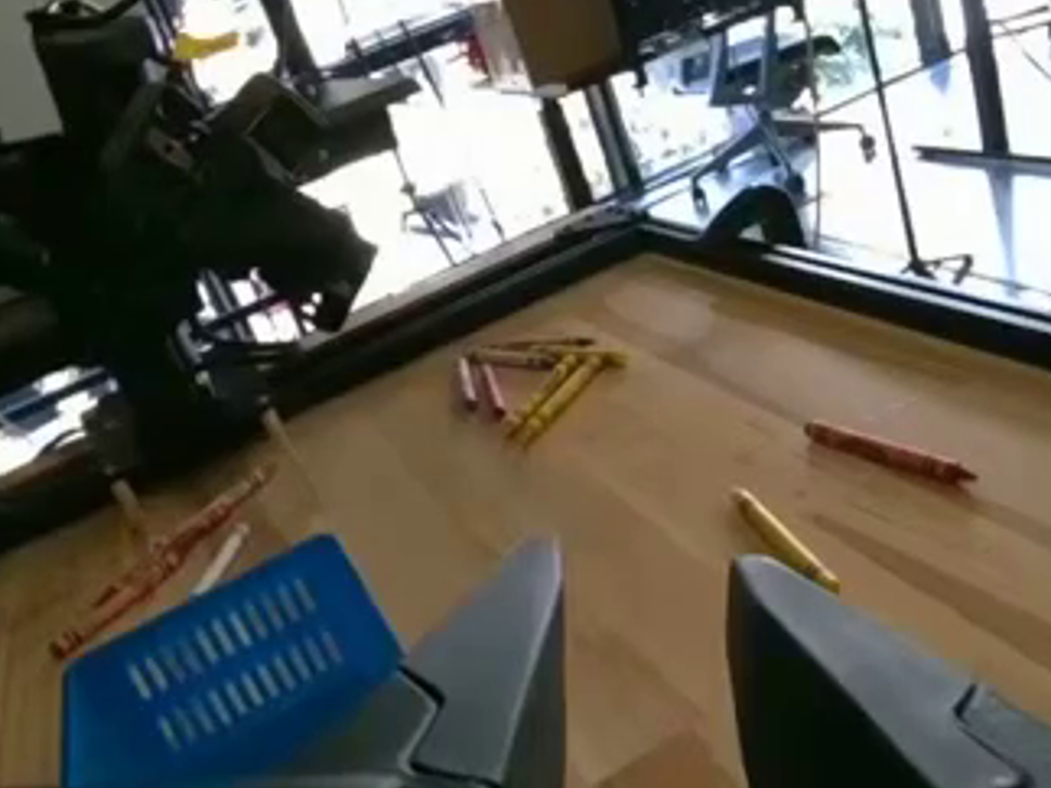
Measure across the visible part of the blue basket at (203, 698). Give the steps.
Physical size: about 12.0 cm
Edges: (62, 770), (374, 609)
Size in the image = sqrt((374 - 62)^2 + (770 - 609)^2) = 351 px
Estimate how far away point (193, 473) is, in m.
0.71
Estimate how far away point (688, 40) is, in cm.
250.3
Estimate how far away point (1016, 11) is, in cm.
424.0
